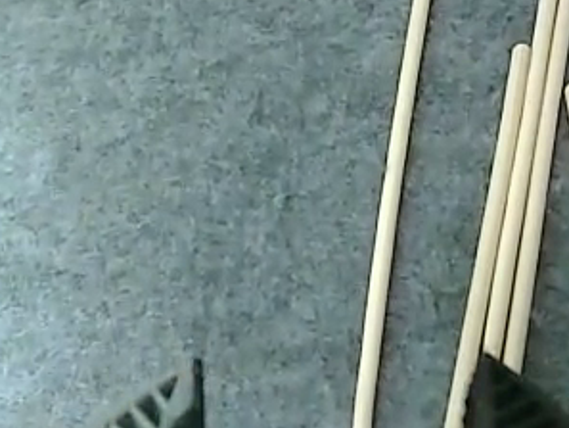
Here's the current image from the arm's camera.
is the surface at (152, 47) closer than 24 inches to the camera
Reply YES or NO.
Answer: YES.
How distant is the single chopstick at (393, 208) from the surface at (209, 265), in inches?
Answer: 2.4
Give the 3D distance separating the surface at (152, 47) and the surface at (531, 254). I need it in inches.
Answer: 5.8
